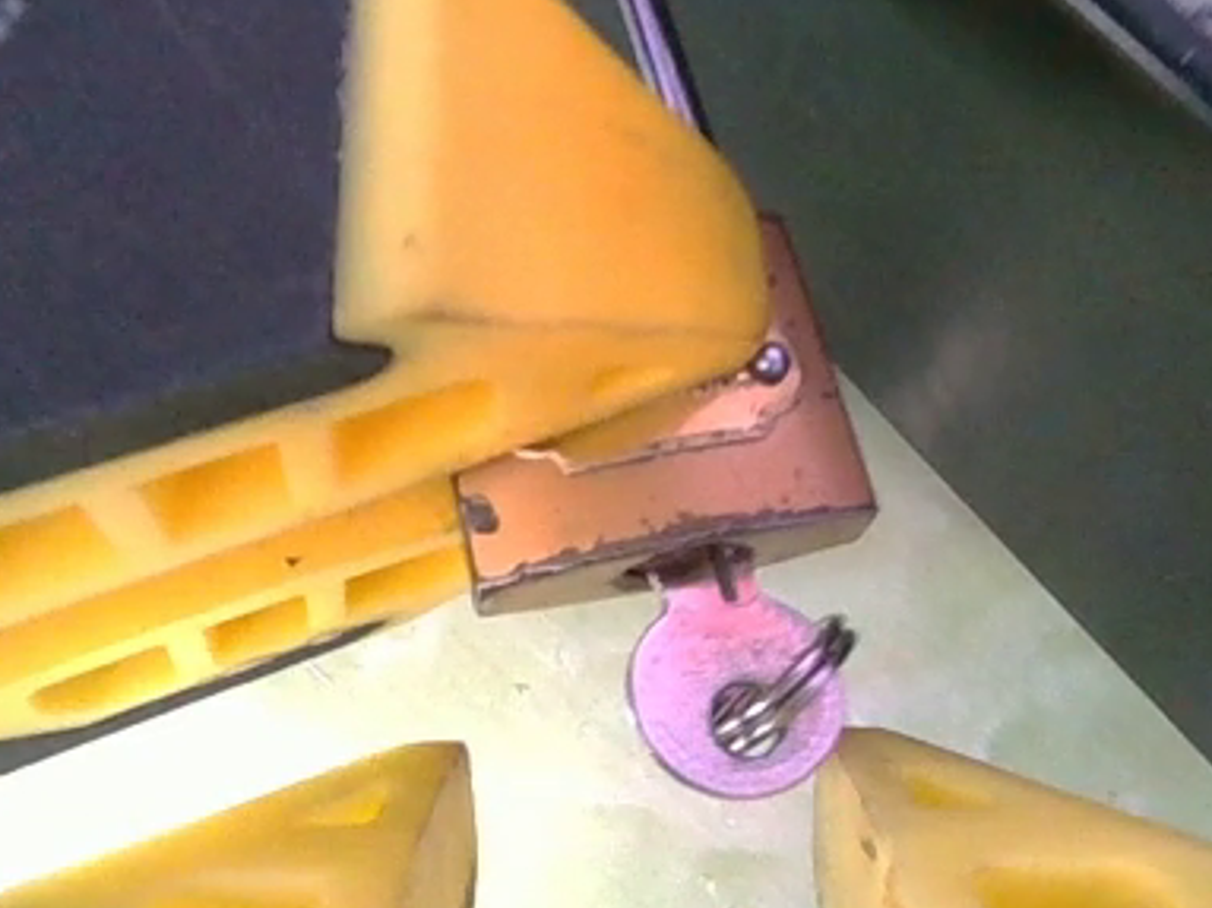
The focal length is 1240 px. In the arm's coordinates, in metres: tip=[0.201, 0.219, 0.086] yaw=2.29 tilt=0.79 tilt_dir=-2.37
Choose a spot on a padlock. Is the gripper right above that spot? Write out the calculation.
Padlock: pixel (675, 495)
Where the gripper would land: (675, 783)
Gap right in the image ≈ 0.004 m
Gap up in the image ≈ 0.020 m
Image right, in the arm's axes = (cos(yaw), sin(yaw)) = (cos(2.29), sin(2.29)) = (-0.659, 0.752)
Image up, in the arm's axes = (-sin(yaw), cos(yaw)) = (-0.752, -0.659)
Move = gap right × image right + gap up × image up = 0.004 × (-0.659, 0.752) + 0.020 × (-0.752, -0.659) = (-0.018, -0.010) m
New position = tip + move = (0.201, 0.219) + (-0.018, -0.010) = (0.183, 0.209) m
Distance to move = √((-0.018)² + (-0.010)²) = 0.021 m
Lined up (within 0.02 m)? 0.021 ≥ 0.02, so no
